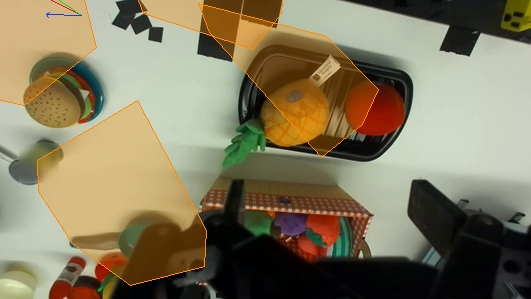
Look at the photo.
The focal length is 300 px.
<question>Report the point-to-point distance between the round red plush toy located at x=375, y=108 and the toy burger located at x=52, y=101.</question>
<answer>about 16.6 inches</answer>
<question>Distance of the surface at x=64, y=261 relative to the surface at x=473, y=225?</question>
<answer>about 29.4 inches</answer>
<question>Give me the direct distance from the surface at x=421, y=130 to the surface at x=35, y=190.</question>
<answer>about 26.7 inches</answer>
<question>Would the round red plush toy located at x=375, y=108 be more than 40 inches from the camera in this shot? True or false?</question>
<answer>false</answer>
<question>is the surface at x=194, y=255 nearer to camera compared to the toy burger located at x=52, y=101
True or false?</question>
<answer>true</answer>
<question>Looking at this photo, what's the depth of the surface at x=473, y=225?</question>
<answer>about 4.4 inches</answer>
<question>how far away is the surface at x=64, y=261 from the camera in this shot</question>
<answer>about 24.8 inches</answer>
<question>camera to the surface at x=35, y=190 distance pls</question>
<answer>about 21.3 inches</answer>
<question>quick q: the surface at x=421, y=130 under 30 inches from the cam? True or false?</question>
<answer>true</answer>
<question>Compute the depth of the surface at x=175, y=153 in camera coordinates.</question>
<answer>about 20.3 inches</answer>
